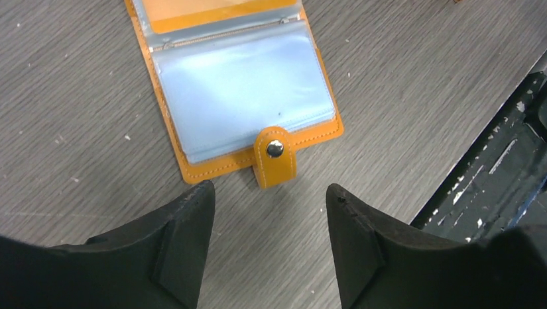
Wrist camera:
**Question:** Would you say the snap stud at [275, 149] is behind the point at [354, 189], depth-wise, from the camera's view? Return a boolean.
**Answer:** False

**Question:** Would you say the point at [278, 151] is behind the point at [328, 35], depth-wise, from the camera's view? Return a boolean.
**Answer:** False

**Question:** Would you say the point at [146, 225] is behind the point at [296, 125], depth-wise, from the camera's view? Return a boolean.
**Answer:** False

**Question:** Distance from the point at [492, 47] to the snap stud at [275, 149]?
**Answer:** 207 millimetres

**Question:** Work out how far the point at [492, 47] is from the camera's viewpoint.
**Answer:** 226 millimetres

**Question:** Quick one: depth of the point at [464, 62]?
**Answer:** 219 millimetres

